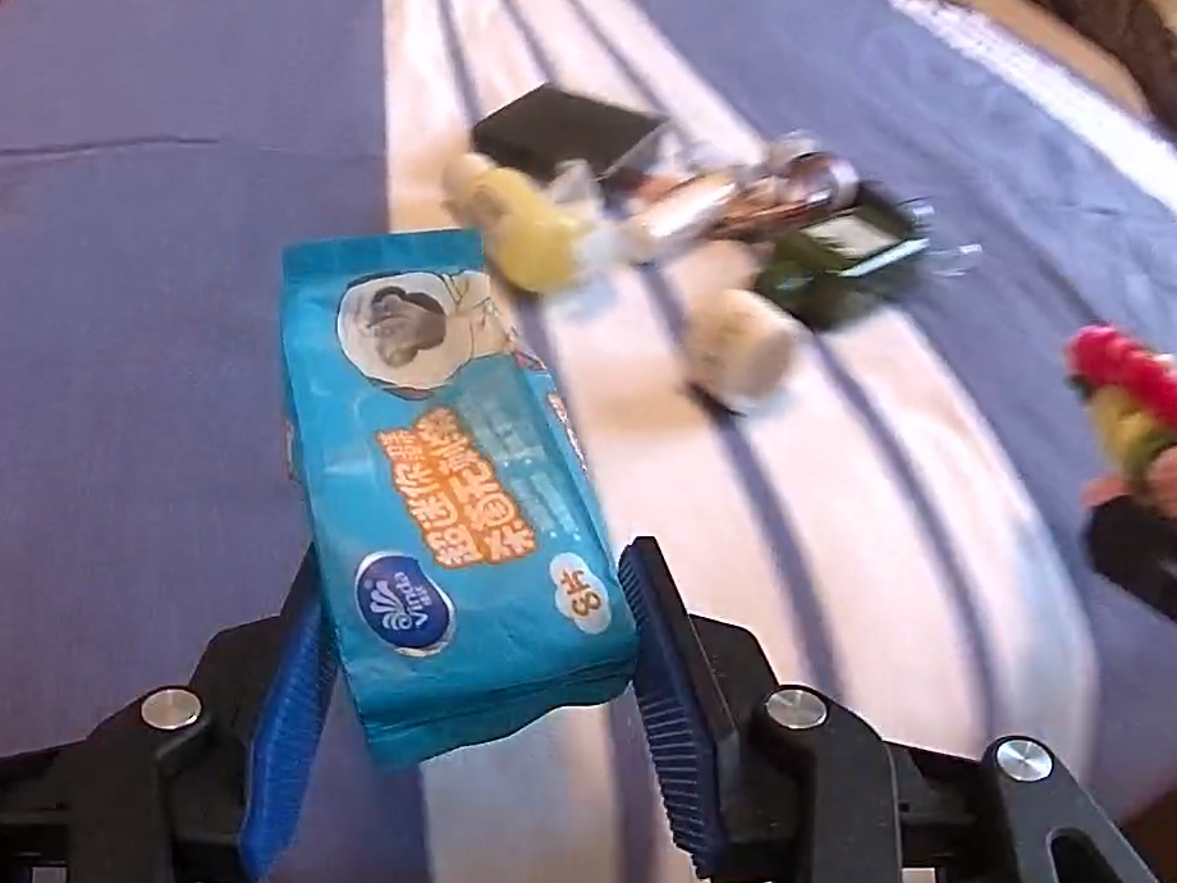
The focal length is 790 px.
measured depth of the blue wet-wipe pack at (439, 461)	0.123 m
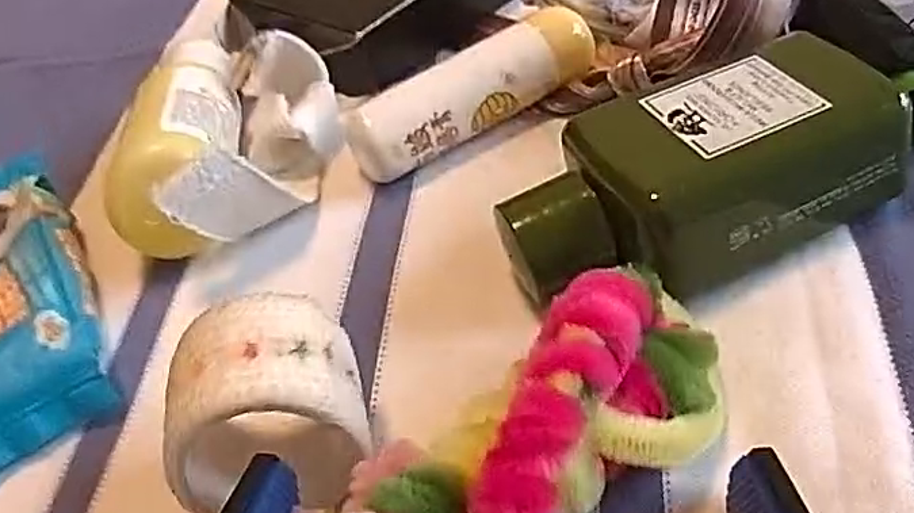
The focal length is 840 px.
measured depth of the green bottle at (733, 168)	0.144 m
